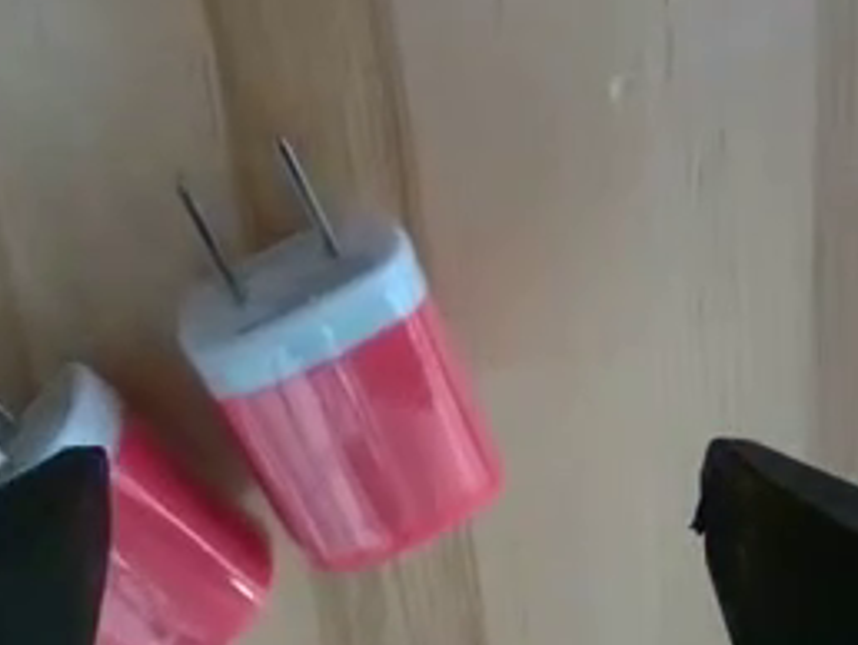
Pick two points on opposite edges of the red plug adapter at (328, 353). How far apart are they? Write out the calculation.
Actual size ≈ 2.7 cm
Opposite edges: (222, 402), (431, 307)
Apparent size = sqrt((431 - 222)^2 + (402 - 307)^2) = 230 px
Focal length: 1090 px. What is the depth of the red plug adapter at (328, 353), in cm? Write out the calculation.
Depth = focal length * actual size / apparent size = 1090 * 2.7 / 230 = 12.8 cm
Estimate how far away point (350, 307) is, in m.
0.122
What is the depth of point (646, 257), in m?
0.157
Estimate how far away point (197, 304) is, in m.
0.143
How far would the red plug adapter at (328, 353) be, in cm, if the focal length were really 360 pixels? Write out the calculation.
Depth = focal length * actual size / apparent size = 360 * 2.7 / 230 = 4.2 cm
